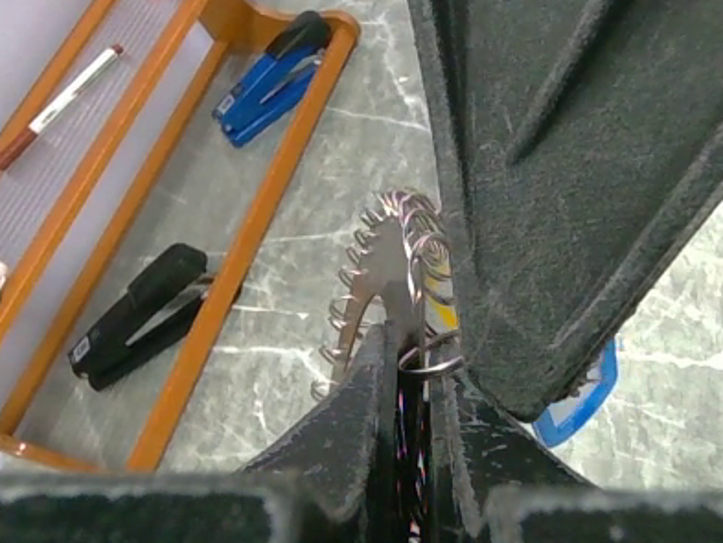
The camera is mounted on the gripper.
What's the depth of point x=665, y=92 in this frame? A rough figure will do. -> 8cm
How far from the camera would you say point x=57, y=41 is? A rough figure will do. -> 69cm
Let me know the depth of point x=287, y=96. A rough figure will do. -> 74cm
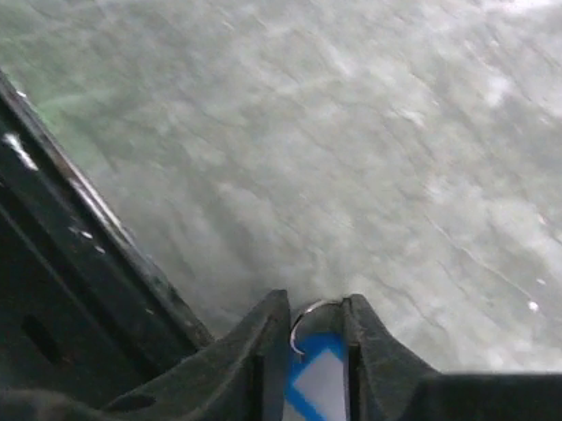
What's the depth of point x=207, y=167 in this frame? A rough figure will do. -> 15cm
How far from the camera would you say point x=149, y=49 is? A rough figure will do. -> 15cm
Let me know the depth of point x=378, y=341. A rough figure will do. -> 11cm
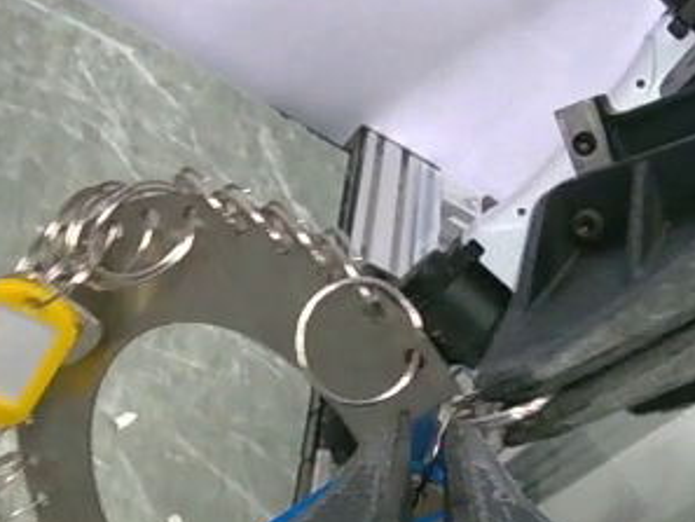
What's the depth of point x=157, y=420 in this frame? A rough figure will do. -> 59cm
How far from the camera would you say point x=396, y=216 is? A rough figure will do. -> 86cm
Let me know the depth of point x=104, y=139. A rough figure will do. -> 71cm
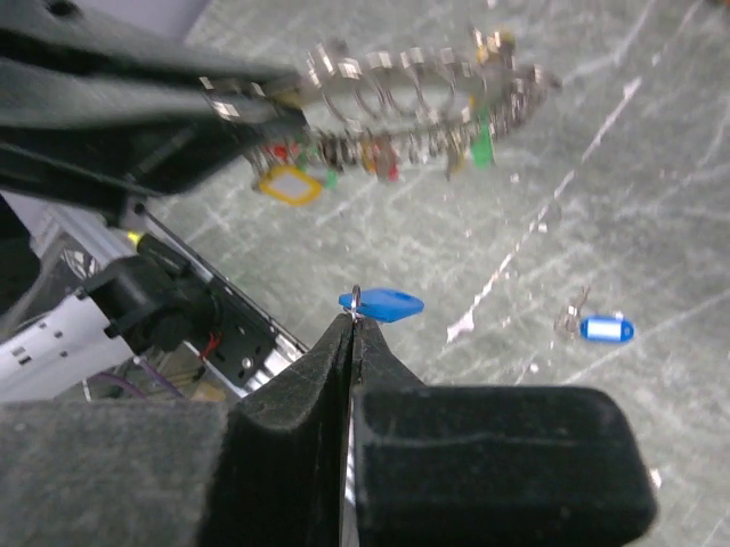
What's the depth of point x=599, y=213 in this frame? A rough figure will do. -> 45cm
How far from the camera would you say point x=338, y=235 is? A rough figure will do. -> 51cm
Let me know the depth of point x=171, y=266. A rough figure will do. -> 54cm
